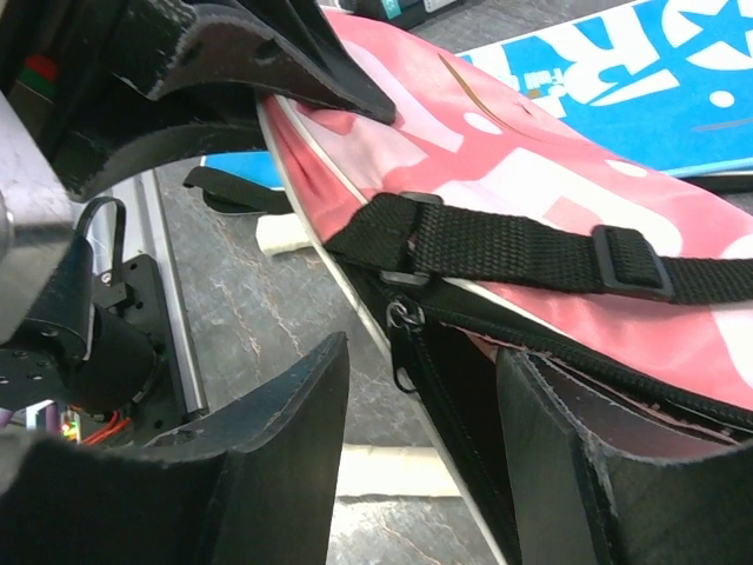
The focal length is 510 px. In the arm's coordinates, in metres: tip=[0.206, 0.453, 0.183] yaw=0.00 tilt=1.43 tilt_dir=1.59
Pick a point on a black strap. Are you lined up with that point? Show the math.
Black strap: pixel (414, 240)
Going straight down, the gripper lands at: (422, 341)
Error right in the image ≈ 0.001 m
Error up in the image ≈ 0.020 m
Image right, in the arm's axes = (cos(yaw), sin(yaw)) = (cos(0.00), sin(0.00)) = (1.000, 0.000)
Image up, in the arm's axes = (-sin(yaw), cos(yaw)) = (0.000, 1.000)
Move = error right × image right + error up × image up = 0.001 × (1.000, 0.000) + 0.020 × (0.000, 1.000) = (0.001, 0.020) m
Goal = tip + move = (0.206, 0.453) + (0.001, 0.020) = (0.207, 0.473) m
Distance to move = √(0.001² + 0.020²) = 0.02002 m
Lined up (within 0.02 m)? 0.02002 ≥ 0.02, so no
